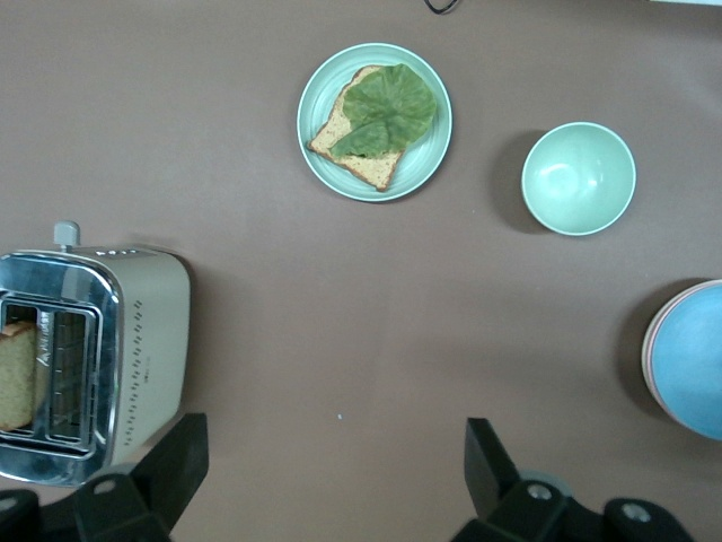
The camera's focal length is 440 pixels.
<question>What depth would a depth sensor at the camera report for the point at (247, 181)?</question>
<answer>23.4 in.</answer>
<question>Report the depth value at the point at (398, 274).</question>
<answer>23.4 in.</answer>
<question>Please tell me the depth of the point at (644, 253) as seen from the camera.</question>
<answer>22.6 in.</answer>
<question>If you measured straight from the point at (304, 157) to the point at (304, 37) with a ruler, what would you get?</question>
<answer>6.1 in.</answer>
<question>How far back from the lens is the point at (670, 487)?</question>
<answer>23.6 in.</answer>
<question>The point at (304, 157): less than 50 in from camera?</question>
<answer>Yes.</answer>
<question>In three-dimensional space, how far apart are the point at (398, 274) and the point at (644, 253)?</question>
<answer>12.9 in.</answer>
